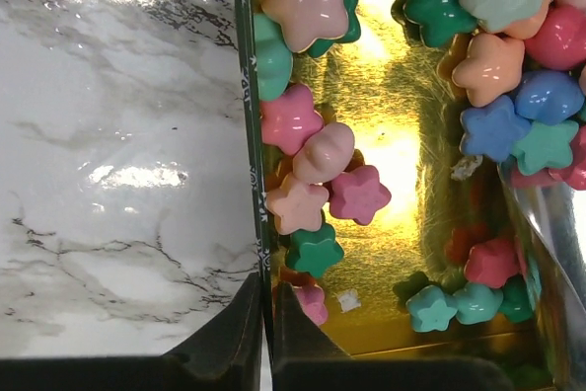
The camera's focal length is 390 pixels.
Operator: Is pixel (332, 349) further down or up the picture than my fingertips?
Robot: down
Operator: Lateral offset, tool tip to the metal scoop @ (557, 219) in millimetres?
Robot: right: 101
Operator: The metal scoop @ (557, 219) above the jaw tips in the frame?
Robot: yes
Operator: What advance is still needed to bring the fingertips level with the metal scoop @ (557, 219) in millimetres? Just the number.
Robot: 12
